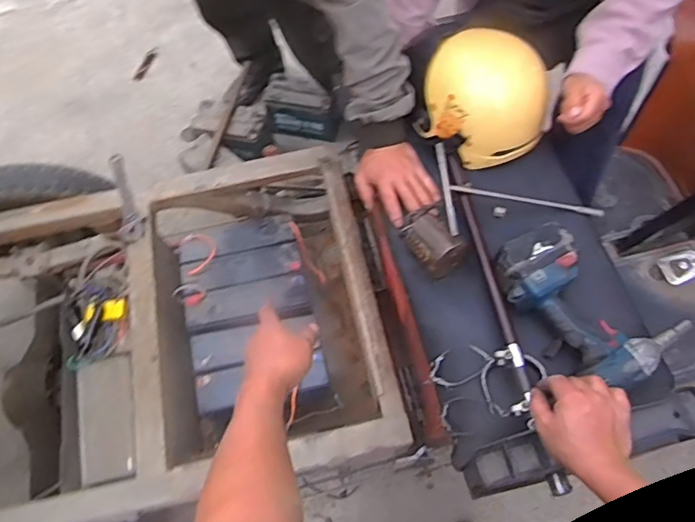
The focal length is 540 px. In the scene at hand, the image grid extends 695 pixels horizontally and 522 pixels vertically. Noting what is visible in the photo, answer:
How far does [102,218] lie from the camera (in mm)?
1179

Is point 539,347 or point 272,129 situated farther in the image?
point 272,129

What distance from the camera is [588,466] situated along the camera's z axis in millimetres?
572

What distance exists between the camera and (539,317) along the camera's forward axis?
0.77 meters

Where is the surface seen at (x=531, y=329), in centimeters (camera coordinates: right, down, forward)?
(26.3, 9.8, 76.8)

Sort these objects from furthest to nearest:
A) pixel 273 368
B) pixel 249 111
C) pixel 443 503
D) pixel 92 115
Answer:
pixel 92 115 > pixel 249 111 > pixel 443 503 > pixel 273 368

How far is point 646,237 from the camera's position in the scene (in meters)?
1.17

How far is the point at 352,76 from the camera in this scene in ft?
2.84

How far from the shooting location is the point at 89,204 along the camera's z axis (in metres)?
1.16

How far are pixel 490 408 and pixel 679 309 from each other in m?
0.68

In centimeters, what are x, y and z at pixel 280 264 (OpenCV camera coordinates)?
(-14.2, 0.7, 113.2)

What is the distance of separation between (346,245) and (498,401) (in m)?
0.45

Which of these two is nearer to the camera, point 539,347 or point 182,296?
point 539,347

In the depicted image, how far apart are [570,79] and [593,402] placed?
0.48 m

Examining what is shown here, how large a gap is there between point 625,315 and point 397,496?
0.71 metres

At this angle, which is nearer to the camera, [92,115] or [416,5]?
[416,5]

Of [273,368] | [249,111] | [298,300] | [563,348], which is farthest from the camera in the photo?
[249,111]

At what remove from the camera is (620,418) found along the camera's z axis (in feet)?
1.98

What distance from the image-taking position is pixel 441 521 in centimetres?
122.9

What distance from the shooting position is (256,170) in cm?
114.3

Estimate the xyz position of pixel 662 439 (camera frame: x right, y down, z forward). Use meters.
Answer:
(0.376, 0.213, 0.642)

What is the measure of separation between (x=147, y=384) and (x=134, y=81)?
1187mm

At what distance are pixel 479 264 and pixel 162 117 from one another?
136.3 cm
